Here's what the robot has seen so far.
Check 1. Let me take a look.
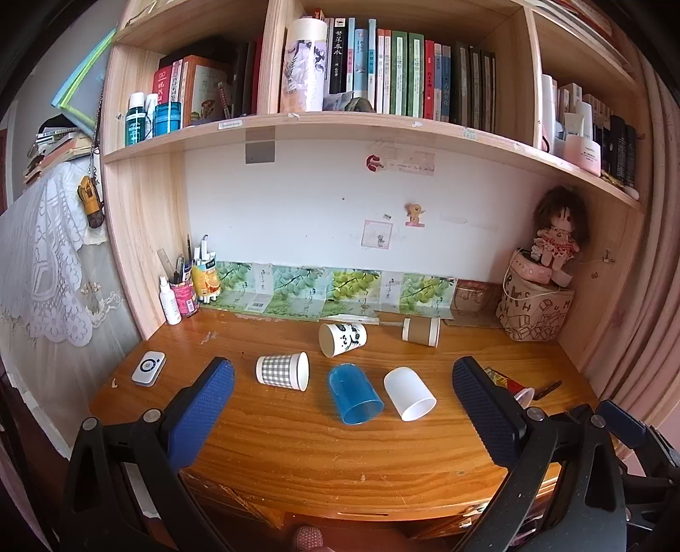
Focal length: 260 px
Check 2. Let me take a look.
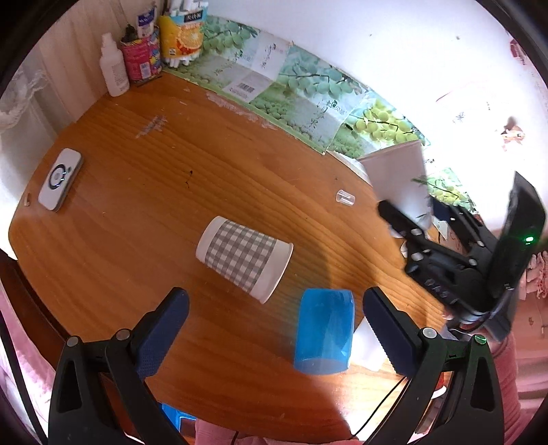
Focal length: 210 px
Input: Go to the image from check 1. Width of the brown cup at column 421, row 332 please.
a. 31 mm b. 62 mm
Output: b
